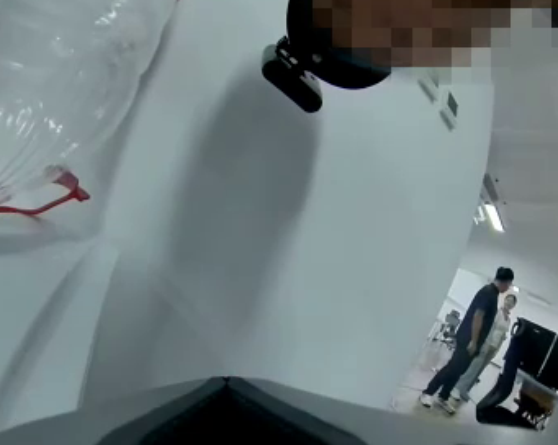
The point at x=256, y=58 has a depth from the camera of 0.34 metres.
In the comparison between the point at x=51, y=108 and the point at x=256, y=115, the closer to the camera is the point at x=51, y=108.
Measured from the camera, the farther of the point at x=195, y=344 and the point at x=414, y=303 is the point at x=414, y=303.
